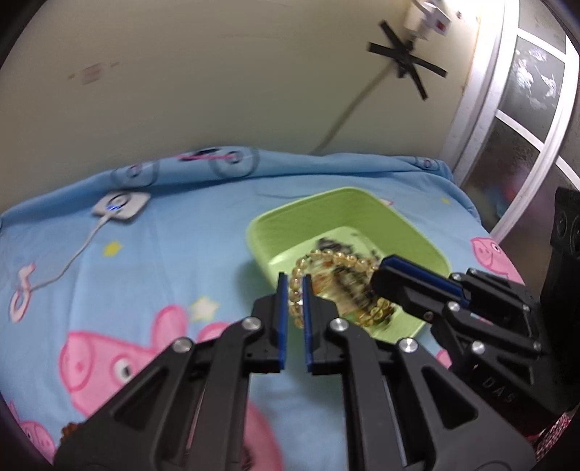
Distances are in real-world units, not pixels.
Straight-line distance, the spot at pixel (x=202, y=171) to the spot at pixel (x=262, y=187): 9.2cm.
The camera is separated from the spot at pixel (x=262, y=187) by 32.1cm.
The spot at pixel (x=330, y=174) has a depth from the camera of 36.3cm.
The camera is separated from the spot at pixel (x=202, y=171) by 29.5cm.
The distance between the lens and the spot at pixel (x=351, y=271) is 21.6cm.
